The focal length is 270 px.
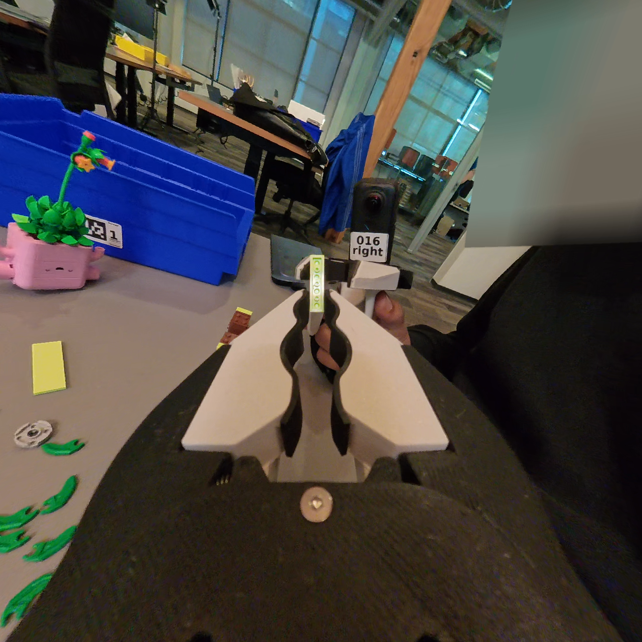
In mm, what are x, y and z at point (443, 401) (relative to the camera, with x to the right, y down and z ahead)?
(34, 22, 76)

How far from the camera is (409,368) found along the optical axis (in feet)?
0.283

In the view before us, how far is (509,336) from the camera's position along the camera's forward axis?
0.926ft

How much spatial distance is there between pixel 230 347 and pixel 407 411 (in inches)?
2.42

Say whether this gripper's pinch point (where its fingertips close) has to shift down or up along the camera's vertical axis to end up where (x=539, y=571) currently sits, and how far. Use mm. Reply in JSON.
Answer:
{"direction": "down", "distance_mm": 56}

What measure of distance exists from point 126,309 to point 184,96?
1.488 metres

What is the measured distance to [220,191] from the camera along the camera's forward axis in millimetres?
462

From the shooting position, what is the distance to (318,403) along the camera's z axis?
10.78 inches

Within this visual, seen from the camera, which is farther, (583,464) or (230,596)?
(583,464)

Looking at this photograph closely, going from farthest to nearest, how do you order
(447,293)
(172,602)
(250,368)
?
(447,293) → (250,368) → (172,602)

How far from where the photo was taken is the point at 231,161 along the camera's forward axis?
3.889 m

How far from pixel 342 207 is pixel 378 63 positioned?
468.4 centimetres

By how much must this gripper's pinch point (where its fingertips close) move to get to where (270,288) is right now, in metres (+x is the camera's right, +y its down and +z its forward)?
(-0.076, -0.035, 0.256)

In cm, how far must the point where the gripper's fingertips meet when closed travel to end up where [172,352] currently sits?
17.7

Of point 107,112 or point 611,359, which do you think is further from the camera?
point 107,112

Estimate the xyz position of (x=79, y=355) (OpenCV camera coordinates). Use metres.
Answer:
(-0.194, 0.028, 0.216)

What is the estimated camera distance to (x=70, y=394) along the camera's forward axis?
19.2 cm

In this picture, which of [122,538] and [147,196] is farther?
[147,196]

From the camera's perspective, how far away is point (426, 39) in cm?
198.5

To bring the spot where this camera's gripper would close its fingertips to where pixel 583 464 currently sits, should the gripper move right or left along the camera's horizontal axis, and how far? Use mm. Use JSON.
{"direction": "right", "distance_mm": 195}

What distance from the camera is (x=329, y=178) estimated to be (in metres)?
1.860

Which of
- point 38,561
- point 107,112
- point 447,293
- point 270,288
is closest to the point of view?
point 38,561

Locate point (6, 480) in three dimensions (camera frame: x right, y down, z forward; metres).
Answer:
(-0.172, 0.088, 0.147)

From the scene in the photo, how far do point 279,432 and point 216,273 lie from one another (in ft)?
1.034

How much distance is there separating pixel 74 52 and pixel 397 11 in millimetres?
4088

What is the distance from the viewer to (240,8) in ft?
16.172

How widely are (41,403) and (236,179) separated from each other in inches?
15.93
